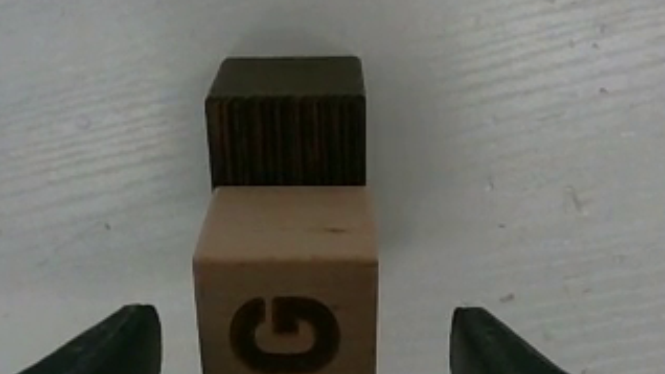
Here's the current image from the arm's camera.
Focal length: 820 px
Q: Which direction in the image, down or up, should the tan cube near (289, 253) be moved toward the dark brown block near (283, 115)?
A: up
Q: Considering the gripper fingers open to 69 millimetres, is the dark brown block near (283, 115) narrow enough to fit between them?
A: yes
